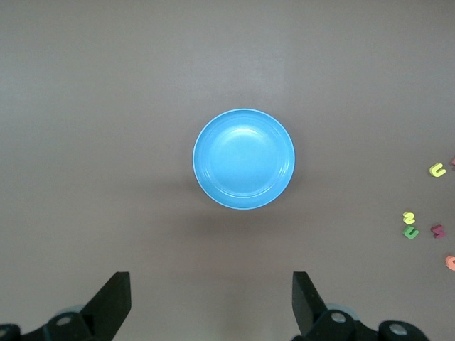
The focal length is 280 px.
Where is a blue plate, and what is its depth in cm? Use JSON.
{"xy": [244, 158], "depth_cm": 55.0}
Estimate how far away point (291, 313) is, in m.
0.616
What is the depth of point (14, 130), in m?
0.554
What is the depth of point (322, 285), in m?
0.603
